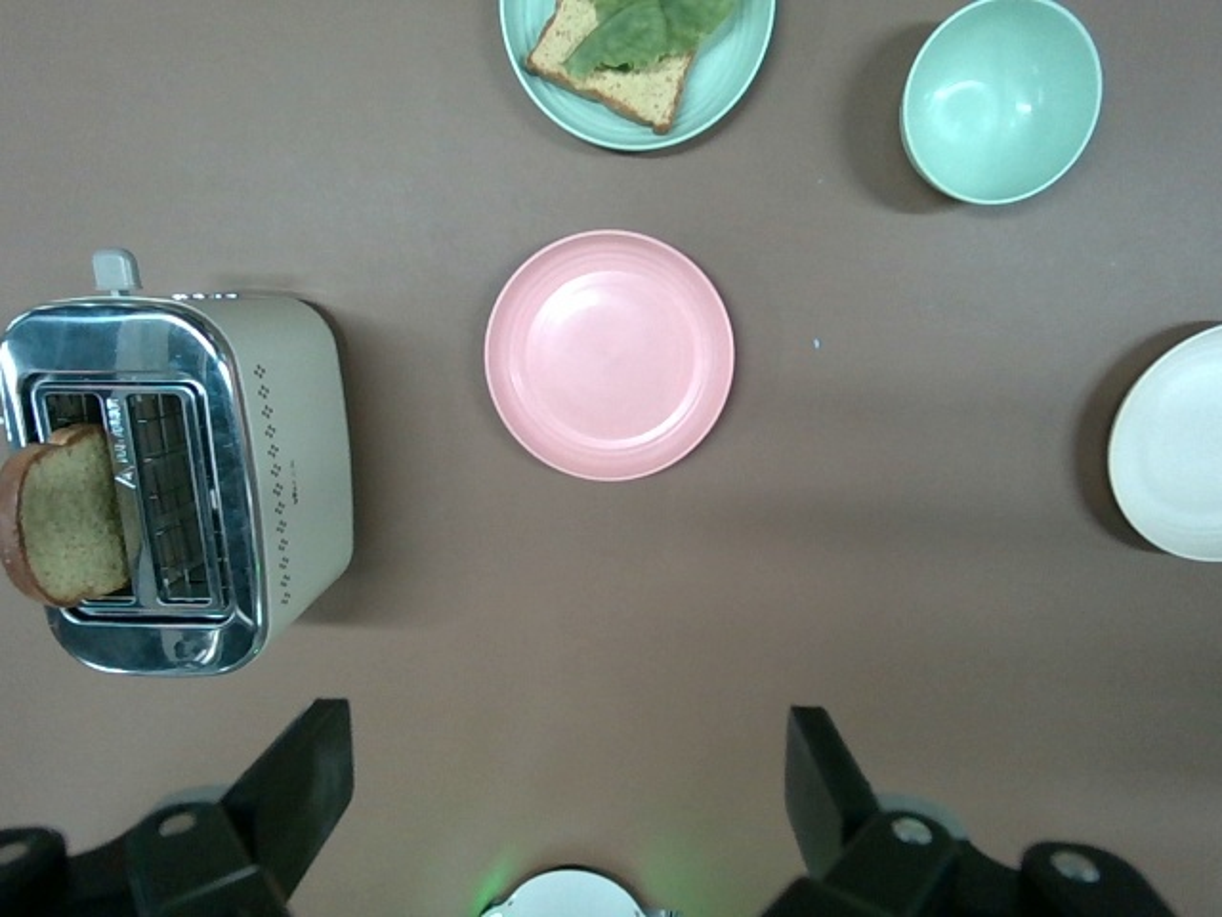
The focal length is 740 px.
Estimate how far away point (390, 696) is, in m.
0.69
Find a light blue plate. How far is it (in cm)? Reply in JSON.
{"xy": [732, 56], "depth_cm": 54.8}
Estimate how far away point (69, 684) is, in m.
0.70
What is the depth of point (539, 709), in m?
0.69
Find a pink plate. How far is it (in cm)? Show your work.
Pixel: (608, 348)
Endpoints: (609, 232), (609, 480)
Size in the image = 480 − 232 = 248 px
True size ≈ 19.9 cm
Distance = focal length × true size / size in the image = 740 × 19.9 / 248 = 59.4 cm
